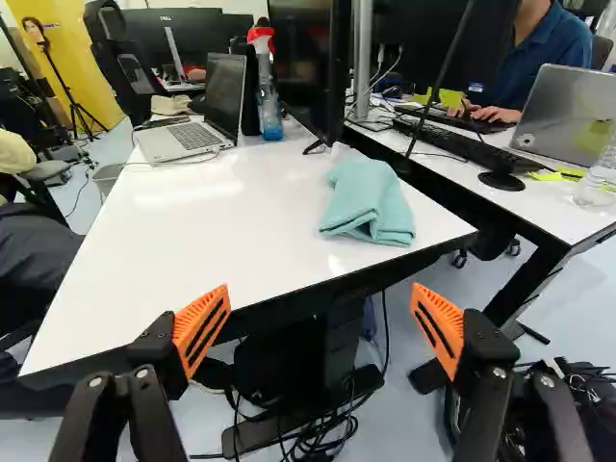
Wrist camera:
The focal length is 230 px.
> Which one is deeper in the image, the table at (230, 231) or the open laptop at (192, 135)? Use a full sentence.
Between the open laptop at (192, 135) and the table at (230, 231), the greater distance from the camera belongs to the open laptop.
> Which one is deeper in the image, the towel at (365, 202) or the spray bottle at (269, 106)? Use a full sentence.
Between the spray bottle at (269, 106) and the towel at (365, 202), the greater distance from the camera belongs to the spray bottle.
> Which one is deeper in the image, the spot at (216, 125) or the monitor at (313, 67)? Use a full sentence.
Between the monitor at (313, 67) and the spot at (216, 125), the greater distance from the camera belongs to the spot at (216, 125).
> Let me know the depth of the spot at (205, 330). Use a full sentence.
From the lens, the spot at (205, 330) is about 14.6 centimeters away.
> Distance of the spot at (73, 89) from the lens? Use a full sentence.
The spot at (73, 89) appears at a camera distance of 309.7 centimeters.
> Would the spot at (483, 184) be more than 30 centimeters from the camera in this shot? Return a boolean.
True
